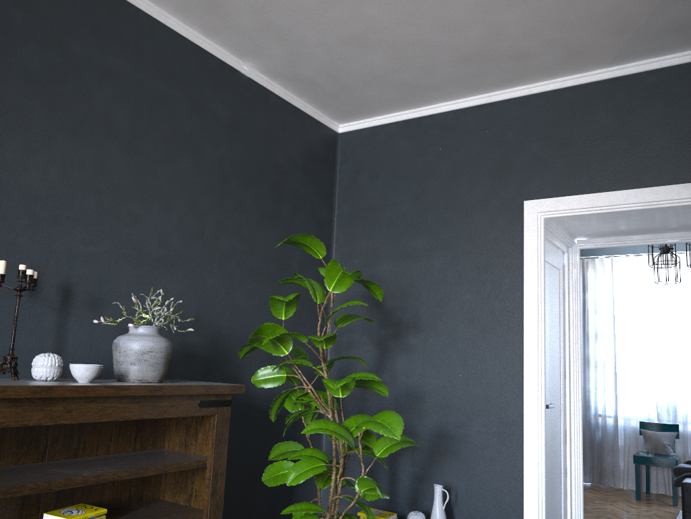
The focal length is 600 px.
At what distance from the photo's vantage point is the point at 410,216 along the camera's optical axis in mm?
3941

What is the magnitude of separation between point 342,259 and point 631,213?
1843 millimetres

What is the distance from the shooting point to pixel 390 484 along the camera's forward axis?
3.72 meters

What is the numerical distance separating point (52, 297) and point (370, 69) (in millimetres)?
2143

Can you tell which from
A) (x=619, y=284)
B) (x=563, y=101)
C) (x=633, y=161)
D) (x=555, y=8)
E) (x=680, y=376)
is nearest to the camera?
(x=555, y=8)

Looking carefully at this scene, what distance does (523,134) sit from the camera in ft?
11.8

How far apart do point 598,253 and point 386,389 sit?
231 inches

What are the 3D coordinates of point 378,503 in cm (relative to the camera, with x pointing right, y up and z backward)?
(20, -147, -374)

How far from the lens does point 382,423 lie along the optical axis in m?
2.38

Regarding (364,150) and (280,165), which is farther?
(364,150)

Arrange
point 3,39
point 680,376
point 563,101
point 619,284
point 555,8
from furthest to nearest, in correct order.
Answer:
point 619,284
point 680,376
point 563,101
point 555,8
point 3,39

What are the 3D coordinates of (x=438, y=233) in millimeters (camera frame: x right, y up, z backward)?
(591, 226, -3811)

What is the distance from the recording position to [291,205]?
3858mm

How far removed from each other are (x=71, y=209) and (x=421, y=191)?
7.11ft

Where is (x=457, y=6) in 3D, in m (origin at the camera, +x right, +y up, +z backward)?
(0.54, 1.26, -2.87)

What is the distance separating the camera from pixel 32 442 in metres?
2.34

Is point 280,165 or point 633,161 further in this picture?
point 280,165

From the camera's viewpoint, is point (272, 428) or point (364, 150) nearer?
point (272, 428)

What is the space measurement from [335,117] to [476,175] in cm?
113

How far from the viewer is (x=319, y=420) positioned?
8.63 feet

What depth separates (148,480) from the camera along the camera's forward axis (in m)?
2.78

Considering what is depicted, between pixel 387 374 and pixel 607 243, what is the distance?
1.78 meters

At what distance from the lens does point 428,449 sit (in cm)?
362
